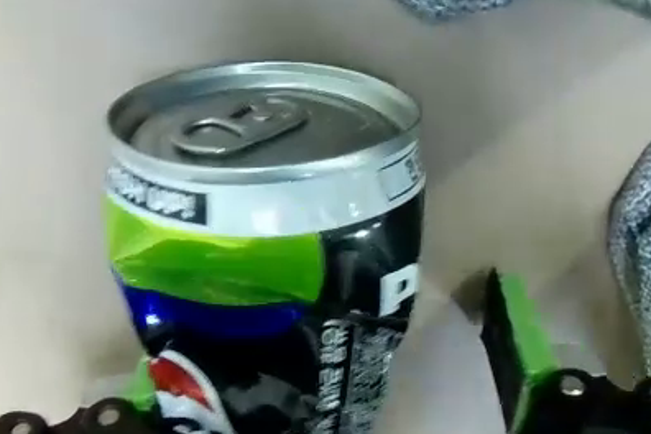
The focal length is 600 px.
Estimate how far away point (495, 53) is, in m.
0.118
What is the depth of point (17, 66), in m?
0.125
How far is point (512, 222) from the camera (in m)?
0.132
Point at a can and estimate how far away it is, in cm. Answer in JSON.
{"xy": [265, 181], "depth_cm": 7.2}
